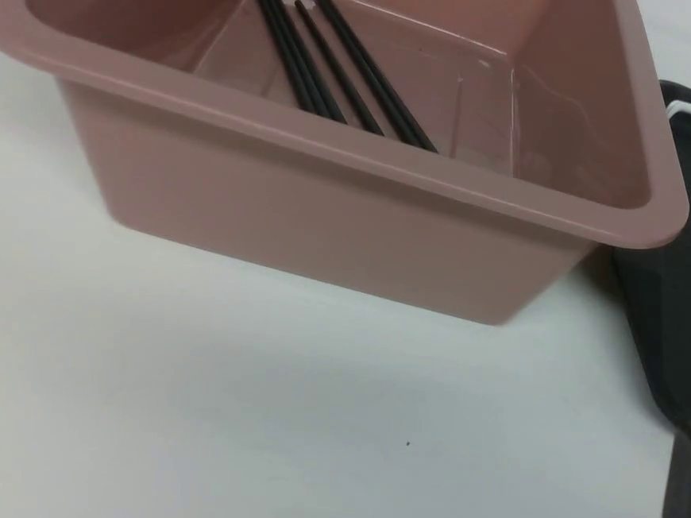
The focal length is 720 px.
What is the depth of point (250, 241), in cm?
25.6
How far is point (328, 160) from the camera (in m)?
0.21
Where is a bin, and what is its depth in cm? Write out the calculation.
Position in the image: (449, 231)
Opposite edges: (90, 162), (677, 162)
Apparent span = 677 - 90 = 587 px
Real span ~ 19.8 cm
Distance = focal length * real span / apparent span = 720 * 19.8 / 587 = 24.3 cm
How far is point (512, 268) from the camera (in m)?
0.25
